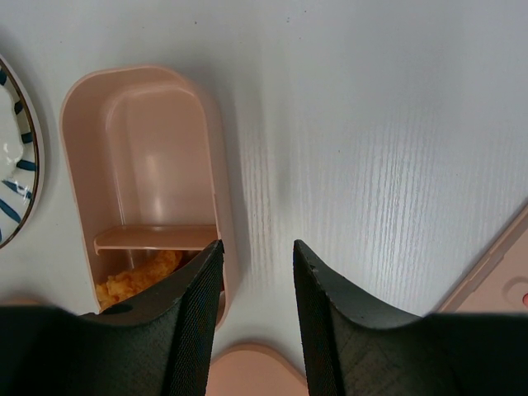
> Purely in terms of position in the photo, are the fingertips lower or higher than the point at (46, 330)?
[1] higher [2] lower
1
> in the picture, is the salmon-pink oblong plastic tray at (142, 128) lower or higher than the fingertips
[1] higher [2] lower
1
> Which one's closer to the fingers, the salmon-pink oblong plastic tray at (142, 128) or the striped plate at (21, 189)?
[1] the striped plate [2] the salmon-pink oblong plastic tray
2
